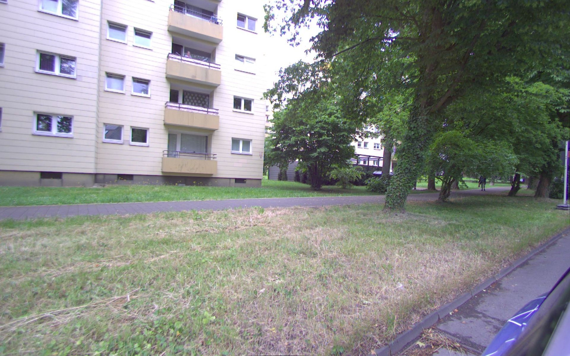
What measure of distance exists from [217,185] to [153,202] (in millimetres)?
9037

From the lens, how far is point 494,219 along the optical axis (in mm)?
8252

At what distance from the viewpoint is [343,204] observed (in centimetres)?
1098

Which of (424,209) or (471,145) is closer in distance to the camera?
(424,209)

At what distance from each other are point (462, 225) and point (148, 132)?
15.6 metres

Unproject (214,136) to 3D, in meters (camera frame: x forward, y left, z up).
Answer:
(18.44, 4.16, 2.32)

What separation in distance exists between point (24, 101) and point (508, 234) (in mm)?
17918

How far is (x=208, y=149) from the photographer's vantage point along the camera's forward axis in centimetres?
1903

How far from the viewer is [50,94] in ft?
43.5

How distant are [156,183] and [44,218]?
11.1m

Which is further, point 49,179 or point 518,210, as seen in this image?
point 49,179

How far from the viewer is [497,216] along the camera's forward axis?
8951 millimetres

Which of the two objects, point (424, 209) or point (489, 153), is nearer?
point (424, 209)

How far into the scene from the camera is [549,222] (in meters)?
8.71

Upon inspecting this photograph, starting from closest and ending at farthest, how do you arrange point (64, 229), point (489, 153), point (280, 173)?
point (64, 229) < point (489, 153) < point (280, 173)

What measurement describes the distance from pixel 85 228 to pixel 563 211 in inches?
633

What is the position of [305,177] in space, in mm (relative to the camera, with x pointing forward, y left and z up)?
(24955, -2008, -274)

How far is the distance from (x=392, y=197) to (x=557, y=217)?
239 inches

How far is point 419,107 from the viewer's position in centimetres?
784

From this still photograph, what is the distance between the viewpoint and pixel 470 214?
30.5 feet

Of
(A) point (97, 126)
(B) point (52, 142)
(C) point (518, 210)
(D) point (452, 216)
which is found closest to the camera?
(D) point (452, 216)

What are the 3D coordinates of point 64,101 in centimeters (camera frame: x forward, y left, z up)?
(1352, 993, 324)

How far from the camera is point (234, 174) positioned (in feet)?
62.7
